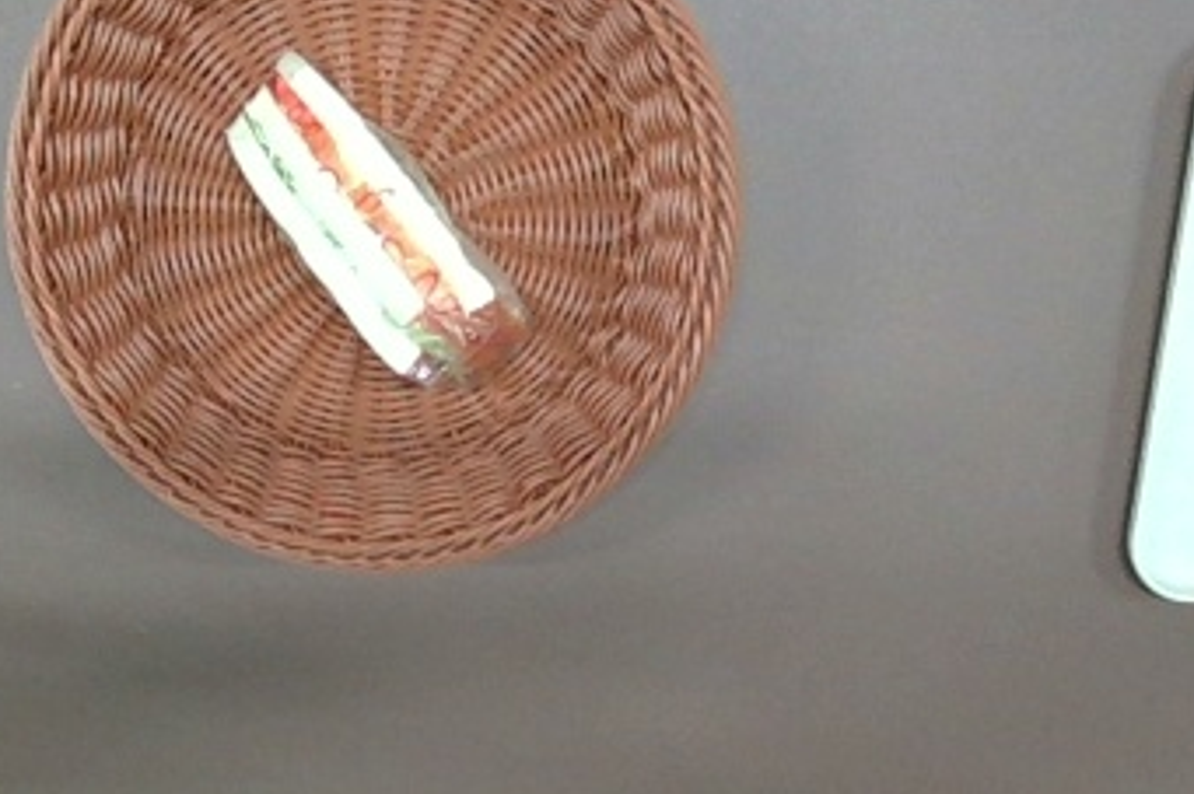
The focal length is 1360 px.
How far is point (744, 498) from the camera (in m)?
0.643
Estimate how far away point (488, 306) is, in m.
0.488
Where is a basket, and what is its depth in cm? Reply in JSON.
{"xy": [148, 351], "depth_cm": 59.3}
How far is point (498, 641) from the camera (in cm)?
66.2
